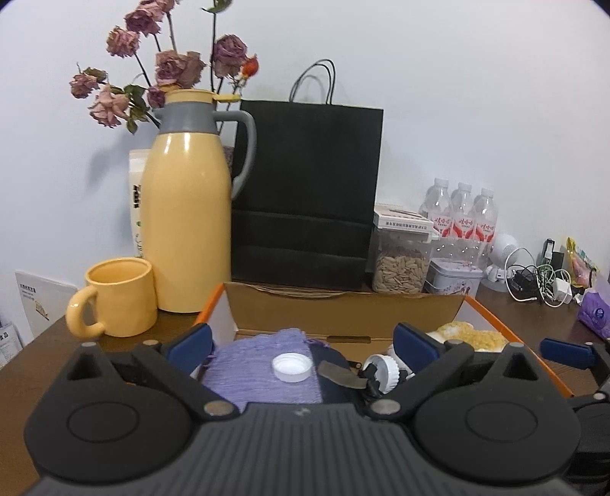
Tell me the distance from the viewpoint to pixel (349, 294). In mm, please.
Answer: Roughly 339 millimeters from the viewpoint.
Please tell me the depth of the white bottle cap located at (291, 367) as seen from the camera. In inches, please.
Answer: I'd say 8.1 inches.
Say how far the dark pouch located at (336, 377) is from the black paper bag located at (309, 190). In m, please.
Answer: Around 0.336 meters.
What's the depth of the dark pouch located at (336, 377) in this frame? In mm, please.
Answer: Roughly 220 millimeters.
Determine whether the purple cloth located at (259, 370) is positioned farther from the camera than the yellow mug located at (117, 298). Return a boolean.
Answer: False
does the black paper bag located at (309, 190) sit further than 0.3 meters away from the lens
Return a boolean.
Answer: True
